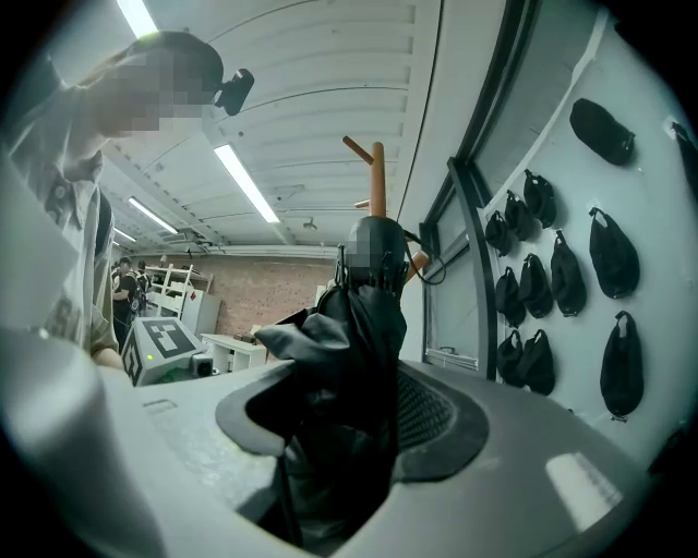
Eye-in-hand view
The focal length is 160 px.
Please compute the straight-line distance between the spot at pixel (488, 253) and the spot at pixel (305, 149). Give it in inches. about 71.4 in
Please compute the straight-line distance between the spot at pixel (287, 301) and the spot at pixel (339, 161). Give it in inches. about 96.8 in
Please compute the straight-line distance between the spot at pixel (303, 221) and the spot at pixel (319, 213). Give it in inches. about 15.4 in
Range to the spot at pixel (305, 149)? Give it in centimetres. about 140.5 cm
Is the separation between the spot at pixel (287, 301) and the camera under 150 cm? no
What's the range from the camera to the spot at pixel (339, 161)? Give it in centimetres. about 153.4 cm
